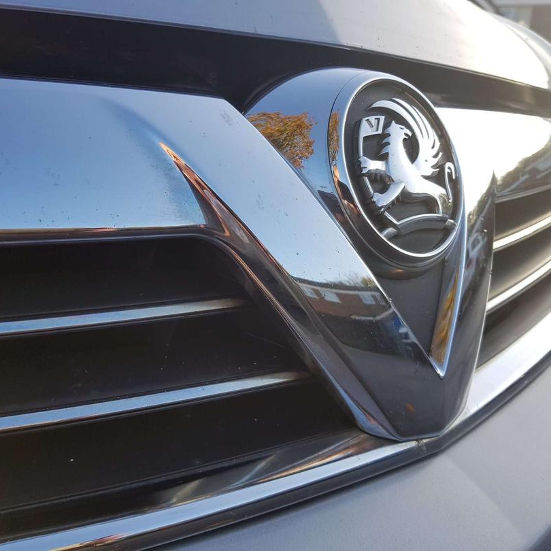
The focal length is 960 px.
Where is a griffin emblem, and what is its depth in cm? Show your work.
Pixel: (405, 168)
Endpoints: (384, 99), (425, 227)
Span in the image = sqrt((425 - 384)**2 + (227 - 99)**2) = 134 px
Physical span ~ 7.1 cm
Distance from the camera = focal length * physical span / span in the image = 960 * 7.1 / 134 = 50.9 cm
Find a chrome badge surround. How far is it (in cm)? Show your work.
Pixel: (404, 274)
Endpoints: (348, 68), (436, 432)
Span in the image = sqrt((436 - 348)**2 + (432 - 68)**2) = 374 px
Physical span ~ 19.6 cm
Distance from the camera = focal length * physical span / span in the image = 960 * 19.6 / 374 = 50.3 cm
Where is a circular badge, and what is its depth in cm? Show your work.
Pixel: (396, 170)
Endpoints: (368, 77), (425, 264)
Span in the image = sqrt((425 - 368)**2 + (264 - 77)**2) = 195 px
Physical span ~ 10.3 cm
Distance from the camera = focal length * physical span / span in the image = 960 * 10.3 / 195 = 50.7 cm
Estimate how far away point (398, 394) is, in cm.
49.9
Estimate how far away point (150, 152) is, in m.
0.44
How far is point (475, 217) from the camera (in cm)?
56.3
